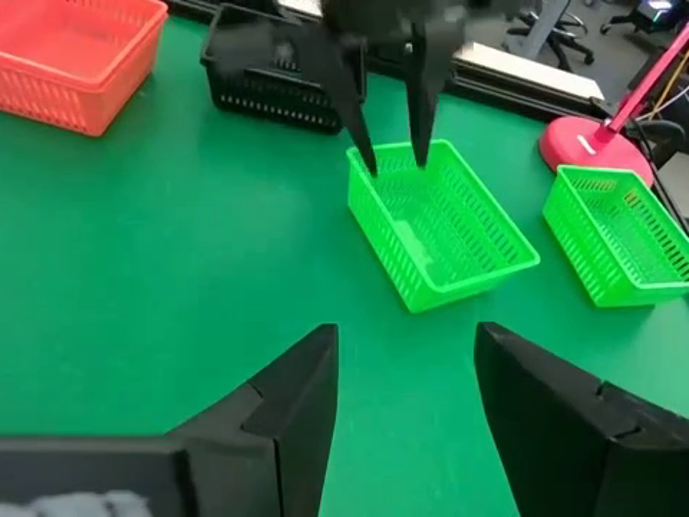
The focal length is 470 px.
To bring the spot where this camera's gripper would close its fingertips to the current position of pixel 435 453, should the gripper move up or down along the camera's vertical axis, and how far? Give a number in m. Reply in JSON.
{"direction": "down", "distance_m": 0.106}

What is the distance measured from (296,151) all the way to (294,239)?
0.356 ft

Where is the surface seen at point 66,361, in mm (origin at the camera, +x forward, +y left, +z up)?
(277, 163, -60)

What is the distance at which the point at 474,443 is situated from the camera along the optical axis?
30.7 cm

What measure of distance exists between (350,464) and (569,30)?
128.60 inches

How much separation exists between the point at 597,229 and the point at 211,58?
369 mm

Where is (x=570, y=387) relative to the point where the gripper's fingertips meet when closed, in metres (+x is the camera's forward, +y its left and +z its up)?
(-0.038, -0.021, 0.000)

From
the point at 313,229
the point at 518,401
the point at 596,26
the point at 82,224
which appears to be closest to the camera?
the point at 518,401

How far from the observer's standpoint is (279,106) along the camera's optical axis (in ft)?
1.474

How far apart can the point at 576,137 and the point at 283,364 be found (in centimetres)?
57.7

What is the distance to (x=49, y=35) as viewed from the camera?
1.427 feet

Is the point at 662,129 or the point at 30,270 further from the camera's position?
the point at 662,129

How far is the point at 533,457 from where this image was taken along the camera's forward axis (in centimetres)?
7.7

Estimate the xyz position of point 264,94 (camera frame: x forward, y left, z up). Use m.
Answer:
(0.438, 0.074, 0.153)

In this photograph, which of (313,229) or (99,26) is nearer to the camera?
(313,229)

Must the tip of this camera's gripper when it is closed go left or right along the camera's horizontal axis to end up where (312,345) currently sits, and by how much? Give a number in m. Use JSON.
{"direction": "left", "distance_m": 0.021}

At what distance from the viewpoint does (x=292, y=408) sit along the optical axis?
0.215 ft

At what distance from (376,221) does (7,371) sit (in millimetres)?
255

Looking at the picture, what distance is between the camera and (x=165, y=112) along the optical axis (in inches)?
16.98

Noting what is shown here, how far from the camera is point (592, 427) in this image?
6.1cm

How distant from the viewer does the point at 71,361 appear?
27.7 cm

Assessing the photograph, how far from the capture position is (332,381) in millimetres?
93

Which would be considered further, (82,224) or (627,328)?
(627,328)

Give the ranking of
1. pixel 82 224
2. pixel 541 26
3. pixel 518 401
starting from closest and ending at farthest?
pixel 518 401 → pixel 82 224 → pixel 541 26

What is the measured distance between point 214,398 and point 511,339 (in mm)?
233

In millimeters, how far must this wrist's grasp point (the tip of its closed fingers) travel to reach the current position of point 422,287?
224

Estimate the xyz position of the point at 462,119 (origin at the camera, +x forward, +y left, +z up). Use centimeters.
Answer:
(55.7, -14.3, 16.6)
